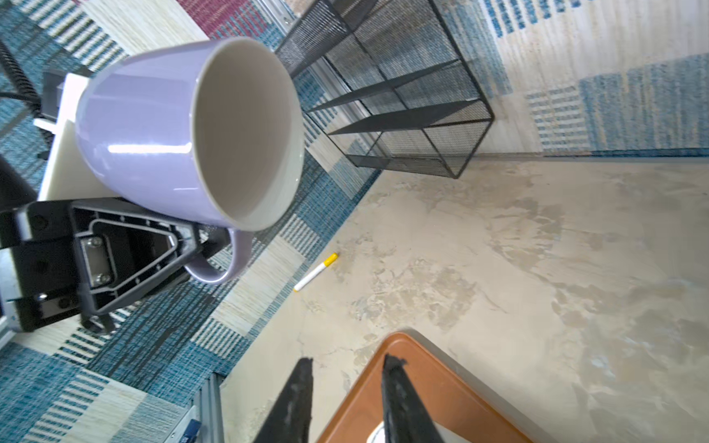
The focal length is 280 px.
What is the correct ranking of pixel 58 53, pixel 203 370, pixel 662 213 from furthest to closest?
pixel 203 370
pixel 58 53
pixel 662 213

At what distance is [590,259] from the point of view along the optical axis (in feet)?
1.070

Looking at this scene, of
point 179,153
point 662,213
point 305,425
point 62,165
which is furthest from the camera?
point 662,213

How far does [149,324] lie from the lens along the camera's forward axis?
63.0 cm

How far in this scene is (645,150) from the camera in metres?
0.371

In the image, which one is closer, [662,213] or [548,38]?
[662,213]

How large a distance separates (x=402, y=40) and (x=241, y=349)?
77.9 centimetres

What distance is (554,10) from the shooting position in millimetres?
325

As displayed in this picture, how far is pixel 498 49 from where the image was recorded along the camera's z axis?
1.315ft

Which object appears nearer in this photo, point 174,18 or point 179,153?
point 179,153

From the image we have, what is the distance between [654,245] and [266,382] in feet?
2.050

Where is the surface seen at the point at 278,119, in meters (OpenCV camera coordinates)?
(-0.046, -0.057, 0.165)

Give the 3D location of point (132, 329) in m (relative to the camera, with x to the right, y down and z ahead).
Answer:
(-0.501, 0.228, 0.614)

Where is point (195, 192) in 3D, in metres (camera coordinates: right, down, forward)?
(-0.068, -0.012, 0.117)

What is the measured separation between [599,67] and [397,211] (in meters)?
0.383

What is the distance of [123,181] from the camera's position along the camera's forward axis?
0.428 ft

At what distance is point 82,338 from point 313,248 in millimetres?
532

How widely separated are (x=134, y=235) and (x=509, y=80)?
1.633 ft

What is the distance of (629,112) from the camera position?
1.155ft

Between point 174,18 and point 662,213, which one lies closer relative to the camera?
point 662,213

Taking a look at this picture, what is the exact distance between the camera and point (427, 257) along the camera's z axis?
1.599 ft

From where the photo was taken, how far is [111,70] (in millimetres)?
130

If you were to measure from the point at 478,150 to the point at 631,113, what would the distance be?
241 millimetres
